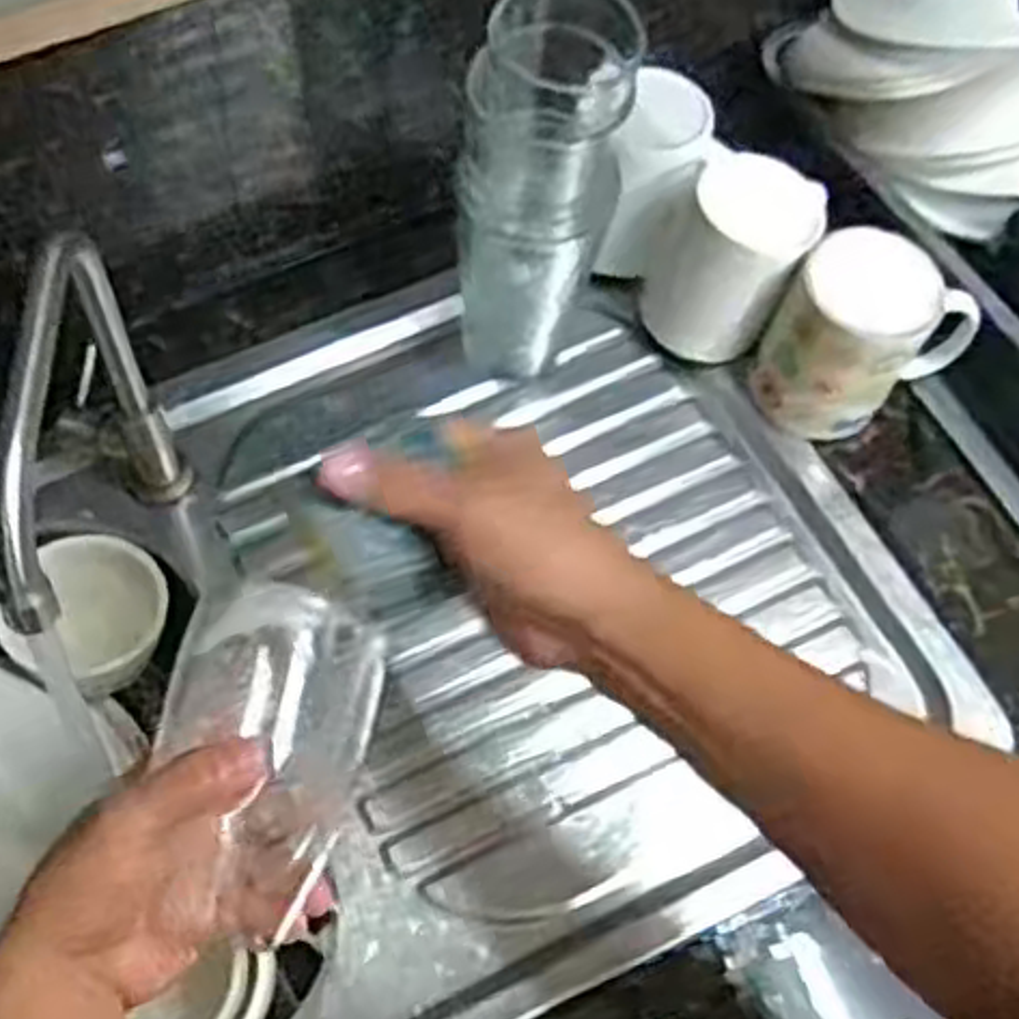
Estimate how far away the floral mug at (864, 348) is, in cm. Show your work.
Edge pixels: (767, 418), (932, 257)
Real size ~ 13.5 cm
Apparent size = sqrt((932 - 767)**2 + (418 - 257)**2) = 231 px
Focal length ~ 1270 px
Depth = focal length * real size / apparent size = 1270 * 13.5 / 231 = 74.2 cm
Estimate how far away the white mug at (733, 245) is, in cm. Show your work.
Edge pixels: (785, 163), (666, 353)
Real size ~ 13.7 cm
Apparent size = sqrt((785 - 666)**2 + (353 - 163)**2) = 224 px
Depth = focal length * real size / apparent size = 1270 * 13.7 / 224 = 77.7 cm
